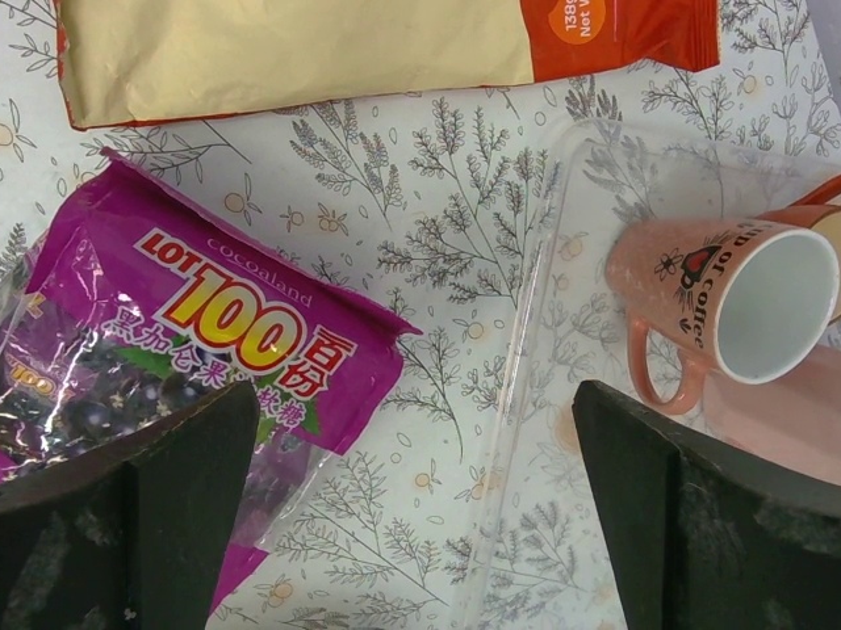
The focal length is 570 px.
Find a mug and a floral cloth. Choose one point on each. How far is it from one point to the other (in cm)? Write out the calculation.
Mug: pixel (724, 281), depth: about 22.5 cm
Floral cloth: pixel (383, 184), depth: about 26.4 cm
Gap across the image: about 14.6 cm
Depth gap = 26.4 - 22.5 = 3.9 cm
Total distance = sqrt(gap across the image^2 + depth gap^2) = sqrt(14.6^2 + 3.9^2) = 15.1 cm
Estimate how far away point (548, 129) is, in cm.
28.0
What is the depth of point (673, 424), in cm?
10.7
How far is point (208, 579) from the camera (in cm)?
11.5
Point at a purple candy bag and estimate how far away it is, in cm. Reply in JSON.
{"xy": [147, 309], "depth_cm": 17.8}
